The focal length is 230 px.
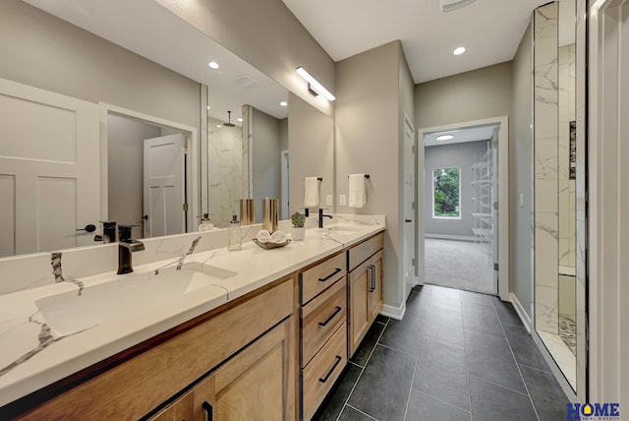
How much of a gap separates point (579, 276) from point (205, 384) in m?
1.56

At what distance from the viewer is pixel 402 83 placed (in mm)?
2254

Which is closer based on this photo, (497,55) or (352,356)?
(352,356)

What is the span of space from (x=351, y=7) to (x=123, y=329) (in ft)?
7.66

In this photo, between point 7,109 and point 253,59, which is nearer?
point 7,109

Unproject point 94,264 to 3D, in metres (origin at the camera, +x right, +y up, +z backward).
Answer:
(-0.81, -0.20, -0.85)

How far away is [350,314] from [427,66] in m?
2.72

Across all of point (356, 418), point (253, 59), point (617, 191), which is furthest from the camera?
point (253, 59)

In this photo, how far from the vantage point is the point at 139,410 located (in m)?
0.50

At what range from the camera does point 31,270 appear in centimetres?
73

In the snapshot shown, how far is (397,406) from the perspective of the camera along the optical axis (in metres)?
1.25

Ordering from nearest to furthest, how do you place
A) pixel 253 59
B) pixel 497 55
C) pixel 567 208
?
pixel 253 59
pixel 567 208
pixel 497 55

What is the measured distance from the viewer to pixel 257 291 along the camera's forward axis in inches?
31.9

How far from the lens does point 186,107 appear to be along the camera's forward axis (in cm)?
116

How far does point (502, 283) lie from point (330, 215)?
2.07m

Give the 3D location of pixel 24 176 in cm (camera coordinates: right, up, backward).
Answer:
(-90, 11, -71)

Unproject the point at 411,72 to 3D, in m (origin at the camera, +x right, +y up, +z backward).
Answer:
(1.14, 1.62, -2.70)

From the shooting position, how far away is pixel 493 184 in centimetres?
276

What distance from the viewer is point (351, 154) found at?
93.7 inches

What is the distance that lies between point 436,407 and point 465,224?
19.5 ft

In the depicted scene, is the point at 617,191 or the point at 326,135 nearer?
the point at 617,191

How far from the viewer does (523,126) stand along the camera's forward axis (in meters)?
2.11

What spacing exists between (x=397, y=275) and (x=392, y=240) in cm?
33
